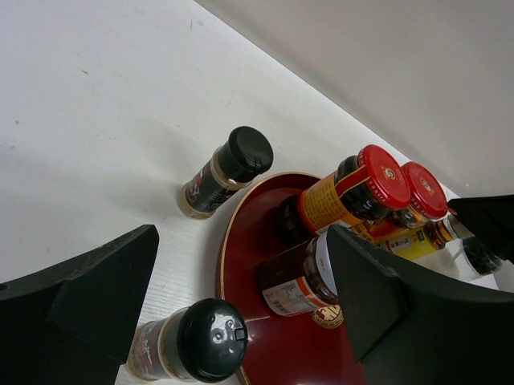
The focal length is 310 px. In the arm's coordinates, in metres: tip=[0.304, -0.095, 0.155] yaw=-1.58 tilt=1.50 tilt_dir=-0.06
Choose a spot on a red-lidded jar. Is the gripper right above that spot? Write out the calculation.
Red-lidded jar: at (366, 188)
Going straight down, the gripper lands at: (138, 301)
Gap right in the picture: about 0.135 m
Gap up in the picture: about 0.087 m
Picture right, in the arm's axes = (cos(yaw), sin(yaw)) = (cos(-1.58), sin(-1.58)) = (-0.009, -1.000)
Picture up, in the arm's axes = (-sin(yaw), cos(yaw)) = (1.000, -0.009)
Move = gap right * picture right + gap up * picture up = 0.135 * (-0.009, -1.000) + 0.087 * (1.000, -0.009) = (0.086, -0.136) m
Goal = tip + move = (0.304, -0.095) + (0.086, -0.136) = (0.390, -0.231) m
Length of the move = sqrt(0.086^2 + (-0.136)^2) = 0.161 m
Lined up (within 0.02 m)? 0.161 >= 0.02, so no
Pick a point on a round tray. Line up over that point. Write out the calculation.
Round tray: at (293, 350)
Going straight down, the gripper lands at: (138, 301)
Gap right in the picture: about 0.158 m
Gap up in the picture: about -0.024 m
Picture right, in the arm's axes = (cos(yaw), sin(yaw)) = (cos(-1.58), sin(-1.58)) = (-0.009, -1.000)
Picture up, in the arm's axes = (-sin(yaw), cos(yaw)) = (1.000, -0.009)
Move = gap right * picture right + gap up * picture up = 0.158 * (-0.009, -1.000) + (-0.024) * (1.000, -0.009) = (-0.025, -0.158) m
Goal = tip + move = (0.304, -0.095) + (-0.025, -0.158) = (0.279, -0.253) m
Length of the move = sqrt((-0.025)^2 + (-0.158)^2) = 0.160 m
Lined up before moving (within 0.02 m)? 0.160 >= 0.02, so no
